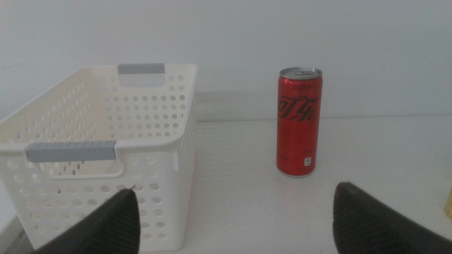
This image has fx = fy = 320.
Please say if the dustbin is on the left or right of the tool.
left

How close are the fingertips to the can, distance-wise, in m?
0.299 metres

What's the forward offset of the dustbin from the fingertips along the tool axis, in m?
0.138 metres

